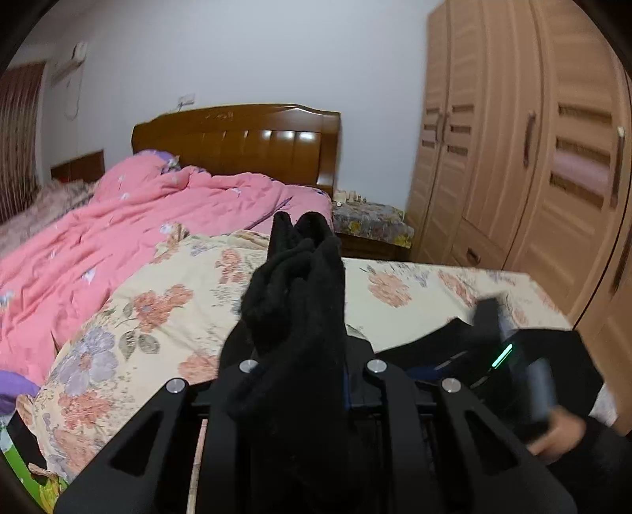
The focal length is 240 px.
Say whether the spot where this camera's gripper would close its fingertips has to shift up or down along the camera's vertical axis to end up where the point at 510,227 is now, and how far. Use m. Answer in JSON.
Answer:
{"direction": "up", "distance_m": 0.153}

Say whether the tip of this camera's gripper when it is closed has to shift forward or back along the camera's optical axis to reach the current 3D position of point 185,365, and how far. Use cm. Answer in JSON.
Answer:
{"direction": "forward", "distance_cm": 15.6}

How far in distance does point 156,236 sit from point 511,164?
4.197ft

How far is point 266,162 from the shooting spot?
1.560 m

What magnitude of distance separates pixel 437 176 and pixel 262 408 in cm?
154.0

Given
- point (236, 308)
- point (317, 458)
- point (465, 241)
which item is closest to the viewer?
point (317, 458)

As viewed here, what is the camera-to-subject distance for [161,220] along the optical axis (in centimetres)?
76.9

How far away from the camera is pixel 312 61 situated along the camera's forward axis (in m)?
1.329

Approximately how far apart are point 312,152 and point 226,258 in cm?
124.1

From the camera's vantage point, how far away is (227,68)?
4.434ft

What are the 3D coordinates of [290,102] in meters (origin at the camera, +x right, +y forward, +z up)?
(-0.179, 1.493, 1.145)

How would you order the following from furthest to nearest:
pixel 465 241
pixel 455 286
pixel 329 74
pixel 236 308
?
pixel 329 74, pixel 465 241, pixel 455 286, pixel 236 308

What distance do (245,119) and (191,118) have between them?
1.569ft

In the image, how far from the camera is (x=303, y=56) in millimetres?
1308

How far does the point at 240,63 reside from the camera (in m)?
1.336

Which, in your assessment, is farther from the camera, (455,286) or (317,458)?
(455,286)

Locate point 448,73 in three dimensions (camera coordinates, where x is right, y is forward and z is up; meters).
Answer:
(0.803, 0.966, 1.126)

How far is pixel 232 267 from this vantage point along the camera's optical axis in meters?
0.525

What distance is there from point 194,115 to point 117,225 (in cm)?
125.4

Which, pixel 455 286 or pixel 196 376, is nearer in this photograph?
pixel 196 376

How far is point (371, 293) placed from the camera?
46.2cm

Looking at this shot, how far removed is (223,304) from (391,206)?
1.653 m

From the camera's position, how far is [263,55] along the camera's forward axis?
130.7cm

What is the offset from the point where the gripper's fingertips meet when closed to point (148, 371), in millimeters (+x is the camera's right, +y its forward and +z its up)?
(-236, 128, -123)

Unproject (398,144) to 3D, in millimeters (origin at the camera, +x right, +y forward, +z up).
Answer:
(622, 1586, 864)

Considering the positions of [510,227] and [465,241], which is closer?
[510,227]

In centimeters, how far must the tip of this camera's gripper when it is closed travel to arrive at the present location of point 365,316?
29.7
